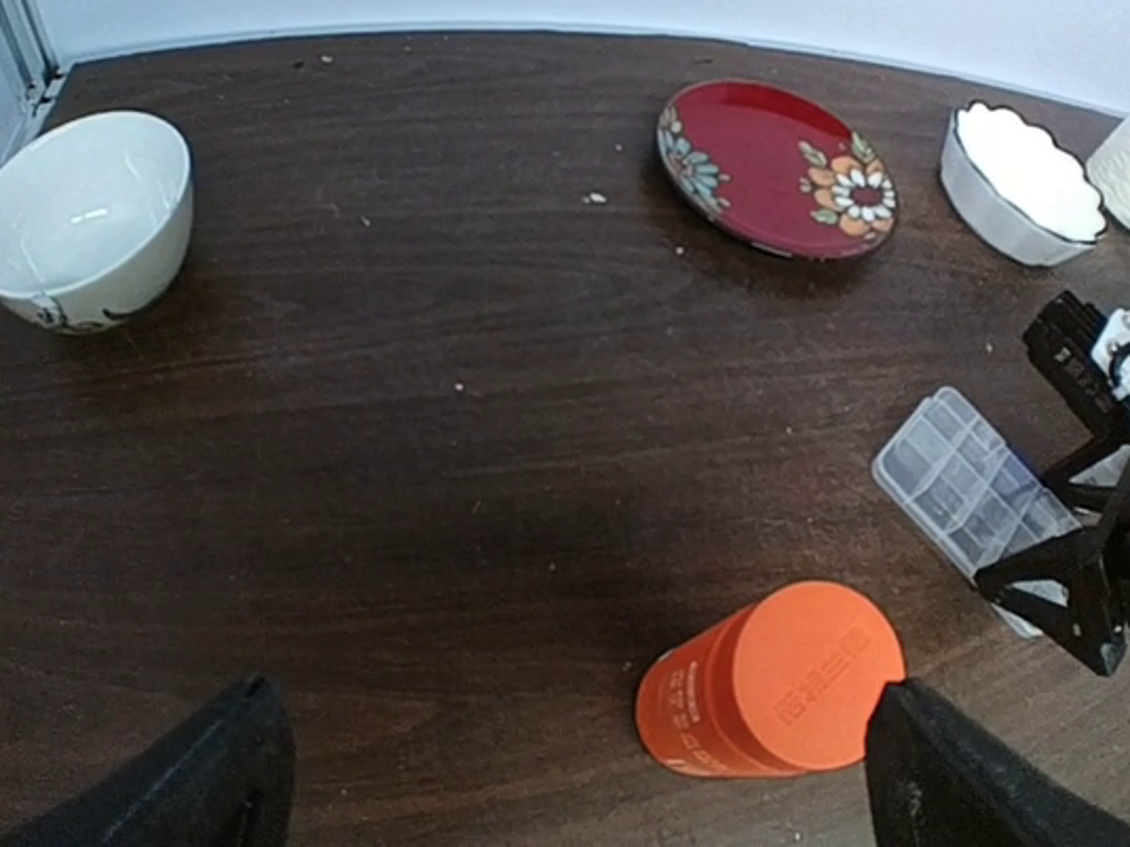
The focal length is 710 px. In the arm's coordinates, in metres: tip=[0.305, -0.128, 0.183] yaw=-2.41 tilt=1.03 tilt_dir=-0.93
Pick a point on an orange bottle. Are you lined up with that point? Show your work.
Orange bottle: at (774, 693)
Going straight down, the gripper lands at: (512, 763)
Error right in the image: about 0.059 m
Error up in the image: about 0.013 m
Image right, in the arm's axes = (cos(yaw), sin(yaw)) = (cos(-2.41), sin(-2.41)) = (-0.744, -0.668)
Image up, in the arm's axes = (-sin(yaw), cos(yaw)) = (0.668, -0.744)
Move = error right * image right + error up * image up = 0.059 * (-0.744, -0.668) + 0.013 * (0.668, -0.744) = (-0.035, -0.049) m
Goal = tip + move = (0.305, -0.128) + (-0.035, -0.049) = (0.270, -0.177) m
Distance to move = sqrt((-0.035)^2 + (-0.049)^2) = 0.060 m
Lined up (within 0.02 m)? 0.060 >= 0.02, so no
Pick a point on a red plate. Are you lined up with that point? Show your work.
Red plate: at (774, 170)
Going straight down, the gripper lands at: (512, 763)
Error right in the image: about 0.142 m
Error up in the image: about 0.326 m
Image right, in the arm's axes = (cos(yaw), sin(yaw)) = (cos(-2.41), sin(-2.41)) = (-0.744, -0.668)
Image up, in the arm's axes = (-sin(yaw), cos(yaw)) = (0.668, -0.744)
Move = error right * image right + error up * image up = 0.142 * (-0.744, -0.668) + 0.326 * (0.668, -0.744) = (0.112, -0.337) m
Goal = tip + move = (0.305, -0.128) + (0.112, -0.337) = (0.417, -0.465) m
Distance to move = sqrt(0.112^2 + (-0.337)^2) = 0.355 m
Lined up (within 0.02 m)? 0.355 >= 0.02, so no
